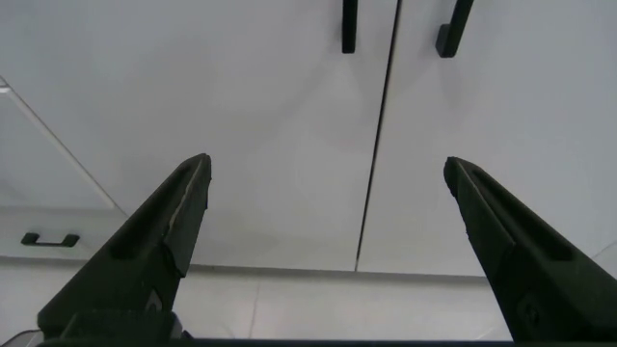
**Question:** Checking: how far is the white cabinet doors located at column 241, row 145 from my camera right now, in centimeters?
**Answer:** 38.0 centimeters

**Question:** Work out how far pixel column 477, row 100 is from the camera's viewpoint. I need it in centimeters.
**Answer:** 28.9 centimeters

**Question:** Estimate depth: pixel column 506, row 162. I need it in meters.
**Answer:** 0.341 meters

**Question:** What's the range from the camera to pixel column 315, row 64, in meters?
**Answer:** 0.290 meters

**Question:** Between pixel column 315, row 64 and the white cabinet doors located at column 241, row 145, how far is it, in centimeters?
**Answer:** 14.1 centimeters

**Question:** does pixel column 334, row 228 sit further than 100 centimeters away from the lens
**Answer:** No

